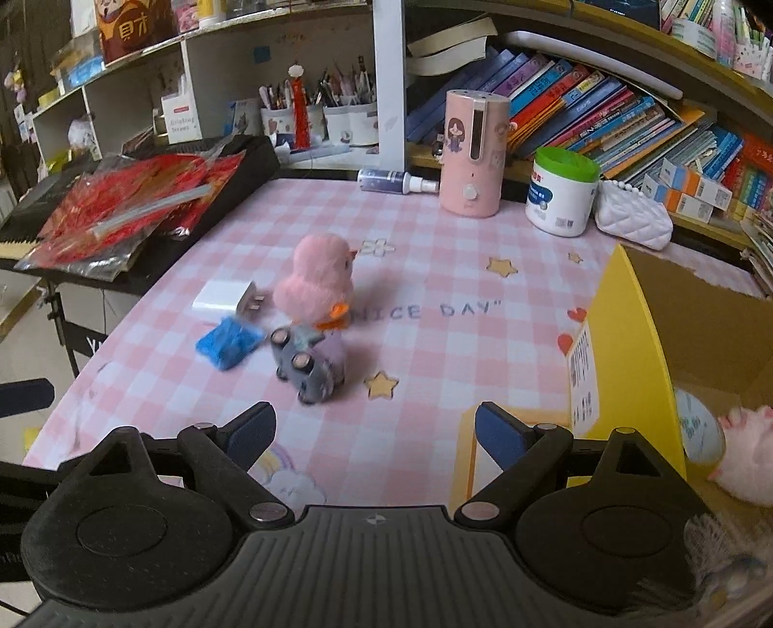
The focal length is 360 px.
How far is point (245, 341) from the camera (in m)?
0.297
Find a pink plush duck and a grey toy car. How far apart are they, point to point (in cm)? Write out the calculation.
Pink plush duck: pixel (315, 295), depth ≈ 28.3 cm
Grey toy car: pixel (309, 358), depth ≈ 24.1 cm
Difference in the image plane ≈ 4.6 cm
Depth difference = 28.3 - 24.1 = 4.2 cm
Straight-line distance = √(difference in the image plane² + depth difference²) = √(4.6² + 4.2²) = 6.2 cm
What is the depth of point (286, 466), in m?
0.229
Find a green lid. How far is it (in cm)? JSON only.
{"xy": [559, 162], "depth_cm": 39.4}
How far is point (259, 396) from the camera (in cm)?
27.1
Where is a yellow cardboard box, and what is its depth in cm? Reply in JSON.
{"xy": [632, 361], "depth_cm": 16.1}
